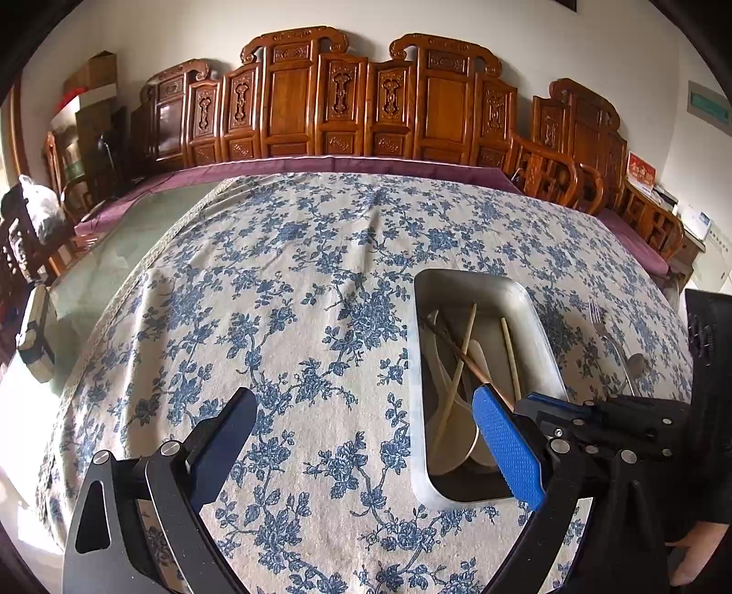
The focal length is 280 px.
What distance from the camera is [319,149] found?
111.2cm

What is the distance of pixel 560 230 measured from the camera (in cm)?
49.1

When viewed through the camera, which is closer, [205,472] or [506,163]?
[205,472]

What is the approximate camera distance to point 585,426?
11.0 centimetres

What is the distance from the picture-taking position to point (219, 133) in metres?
1.048

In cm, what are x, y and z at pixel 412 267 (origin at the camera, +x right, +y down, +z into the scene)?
(6.1, -5.7, 35.7)

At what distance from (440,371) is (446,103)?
4.102 ft

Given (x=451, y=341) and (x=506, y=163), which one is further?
(x=506, y=163)

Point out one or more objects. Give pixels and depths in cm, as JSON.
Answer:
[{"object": "table", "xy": [275, 297], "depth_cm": 30.9}]

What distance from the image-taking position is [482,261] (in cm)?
37.7

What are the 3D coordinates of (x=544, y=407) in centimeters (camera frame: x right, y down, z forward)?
(11.1, 6.0, 14.2)

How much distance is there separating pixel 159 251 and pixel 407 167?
92.2 cm

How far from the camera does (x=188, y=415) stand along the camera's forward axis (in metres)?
0.202

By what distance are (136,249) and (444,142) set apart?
3.988ft

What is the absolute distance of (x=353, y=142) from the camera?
1094 millimetres

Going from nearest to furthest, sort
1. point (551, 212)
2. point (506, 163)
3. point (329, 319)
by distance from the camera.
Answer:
point (329, 319) < point (551, 212) < point (506, 163)

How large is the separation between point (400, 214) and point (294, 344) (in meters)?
0.307

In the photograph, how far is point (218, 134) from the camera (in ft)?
3.443
